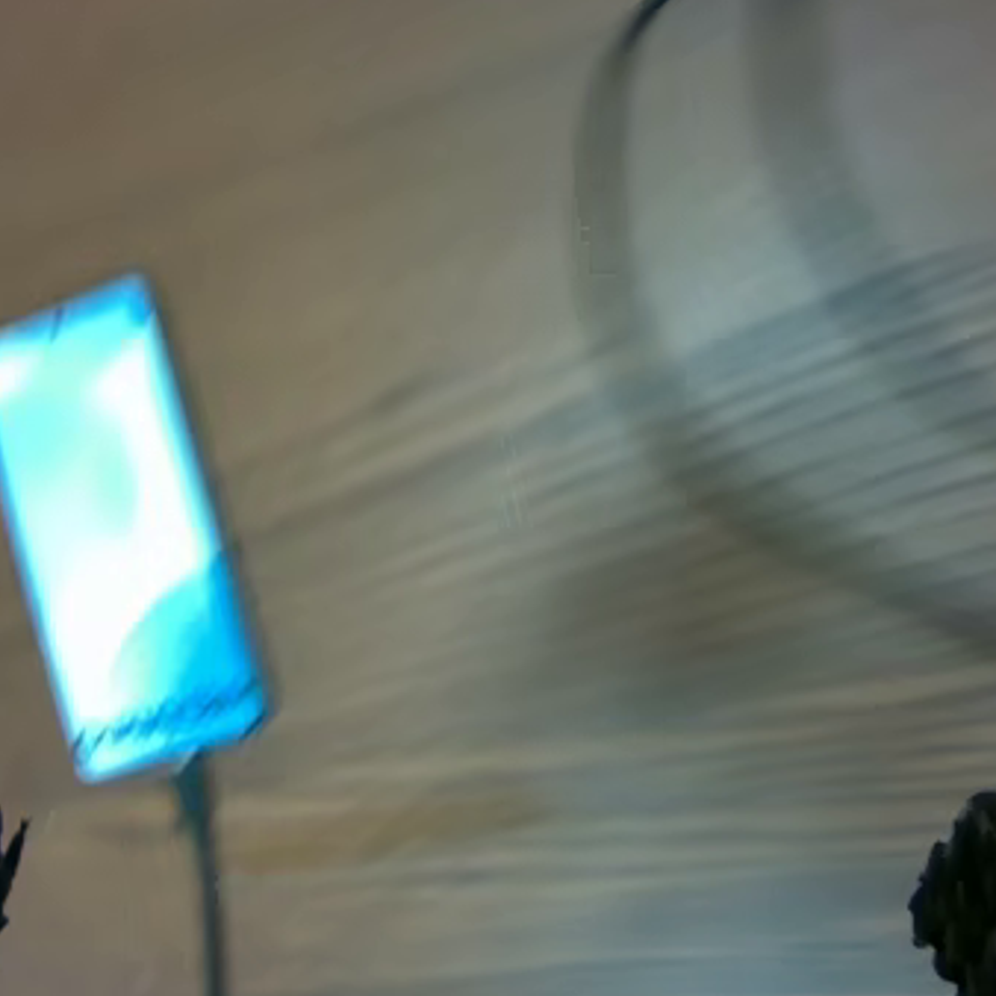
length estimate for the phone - 161 mm
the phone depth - 322 mm
